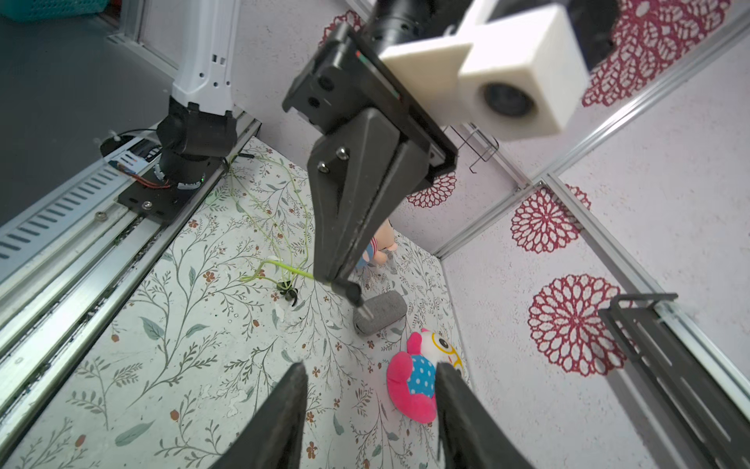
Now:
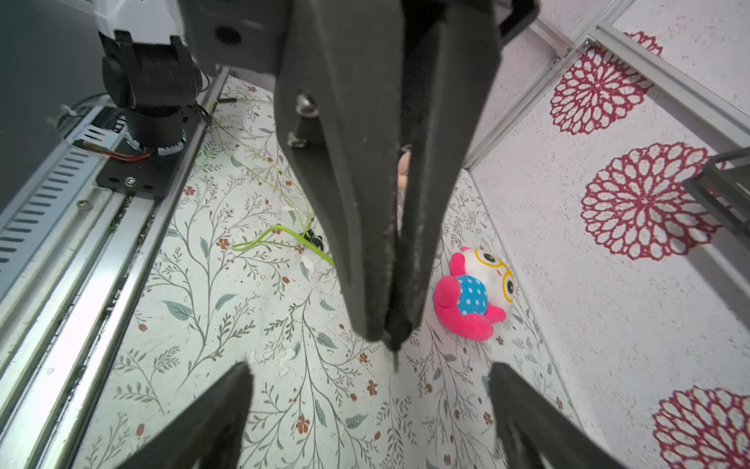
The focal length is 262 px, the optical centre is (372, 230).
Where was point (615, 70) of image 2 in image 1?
[559, 210]
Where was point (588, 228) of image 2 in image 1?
[533, 334]
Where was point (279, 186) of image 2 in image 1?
[271, 236]
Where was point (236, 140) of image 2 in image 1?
[245, 189]
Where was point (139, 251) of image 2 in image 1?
[133, 266]
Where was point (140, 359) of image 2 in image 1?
[103, 369]
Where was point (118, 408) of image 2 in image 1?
[67, 413]
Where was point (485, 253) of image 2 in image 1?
[441, 339]
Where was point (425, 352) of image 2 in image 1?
[369, 425]
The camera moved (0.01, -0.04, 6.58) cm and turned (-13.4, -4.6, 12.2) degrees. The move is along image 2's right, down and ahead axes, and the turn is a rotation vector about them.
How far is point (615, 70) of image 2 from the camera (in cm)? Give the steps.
In image 1: (559, 210)
Lens distortion: small, but non-square pixels can throw off triangulation
Depth by eye ~ 58.4 cm
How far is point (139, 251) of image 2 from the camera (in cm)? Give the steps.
In image 1: (133, 266)
Lens distortion: small
Corrected for the turn = (133, 266) rotated by (13.4, 4.6, -12.2) degrees = (179, 248)
Disparity in x = 179 - 139 = 40 px
Pixels from centre = 179 - 372 = -193 px
Depth = (focal length * move right - pixels from centre * move ahead) / disparity = (262 * 0.01 - (-193) * 6.58) / 40 = (2.62 - (-1269.94)) / 40 = 1272.56 / 40 = 31.8 cm
